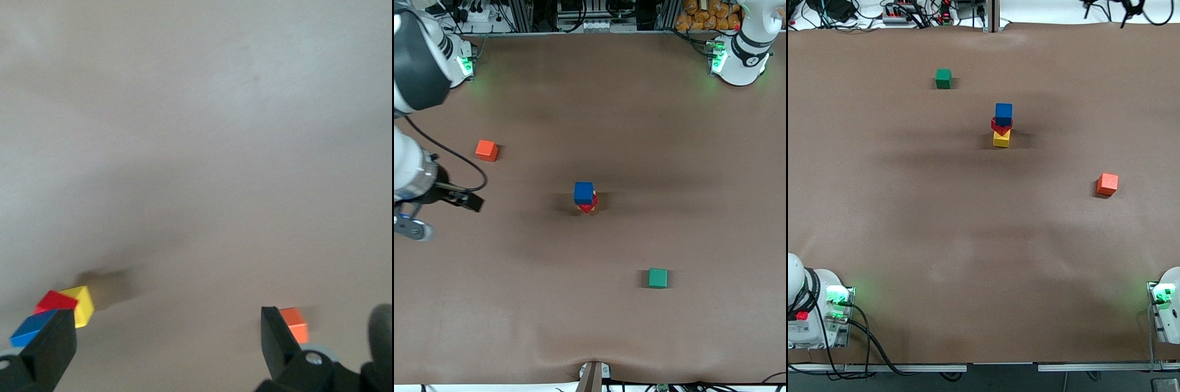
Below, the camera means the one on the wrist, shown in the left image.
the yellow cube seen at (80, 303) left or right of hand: left
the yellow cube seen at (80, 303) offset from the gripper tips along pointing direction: 337 mm
